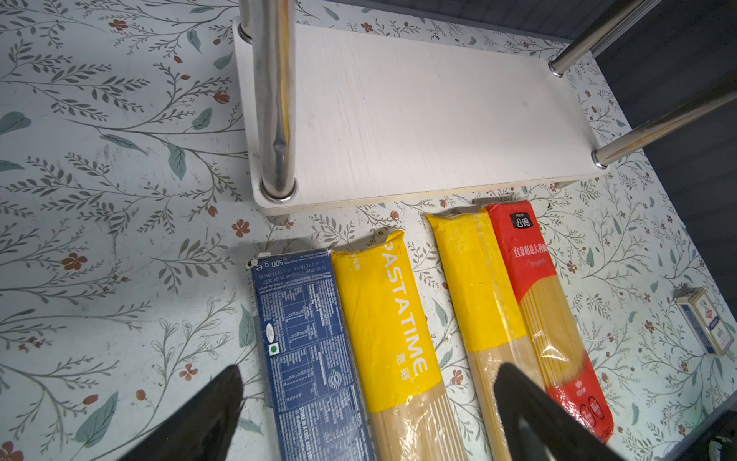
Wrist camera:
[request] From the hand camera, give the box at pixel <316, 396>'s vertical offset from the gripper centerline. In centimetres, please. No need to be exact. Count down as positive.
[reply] 12
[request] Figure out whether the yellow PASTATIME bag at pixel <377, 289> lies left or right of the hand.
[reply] right
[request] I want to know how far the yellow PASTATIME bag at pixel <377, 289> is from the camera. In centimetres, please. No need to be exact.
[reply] 26
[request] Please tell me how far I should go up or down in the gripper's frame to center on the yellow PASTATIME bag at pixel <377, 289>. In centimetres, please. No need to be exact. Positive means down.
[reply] 8
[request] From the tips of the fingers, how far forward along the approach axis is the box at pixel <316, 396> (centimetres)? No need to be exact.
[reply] 7
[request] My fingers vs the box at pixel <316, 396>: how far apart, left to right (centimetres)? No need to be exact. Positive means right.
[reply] -4
